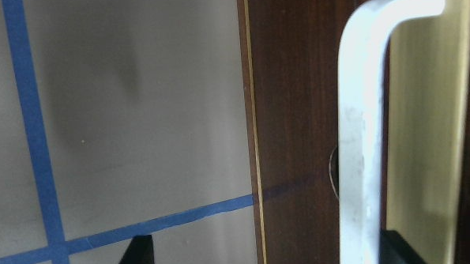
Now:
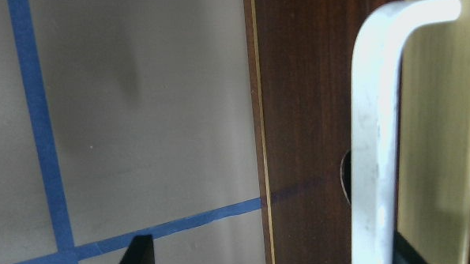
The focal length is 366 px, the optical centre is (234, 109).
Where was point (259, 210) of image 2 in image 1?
[251, 207]
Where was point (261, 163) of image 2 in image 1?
[253, 159]
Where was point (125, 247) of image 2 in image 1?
[117, 243]
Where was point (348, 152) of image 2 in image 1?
[336, 146]
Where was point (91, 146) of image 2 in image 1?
[83, 141]
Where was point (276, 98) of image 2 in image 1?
[267, 94]
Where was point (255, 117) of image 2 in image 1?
[247, 114]
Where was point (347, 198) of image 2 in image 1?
[336, 192]
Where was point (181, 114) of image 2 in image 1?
[173, 109]
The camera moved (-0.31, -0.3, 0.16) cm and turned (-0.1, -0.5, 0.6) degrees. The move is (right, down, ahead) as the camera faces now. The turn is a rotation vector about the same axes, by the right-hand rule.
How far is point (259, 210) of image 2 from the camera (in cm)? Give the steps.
In image 1: (251, 207)
Lens distortion: small
Without the rotation = (251, 207) rotated by (0.1, 0.5, -0.6) degrees = (255, 206)
Parallax in x = 255 − 259 = -4 px, too small to triangulate
Depth by eye ≈ 29.3 cm
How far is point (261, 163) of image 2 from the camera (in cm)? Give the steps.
In image 1: (253, 159)
Lens distortion: small
Without the rotation = (253, 159) rotated by (0.1, 0.5, -0.6) degrees = (257, 158)
Parallax in y = 158 − 163 = -5 px, too small to triangulate
Depth by eye ≈ 27.5 cm
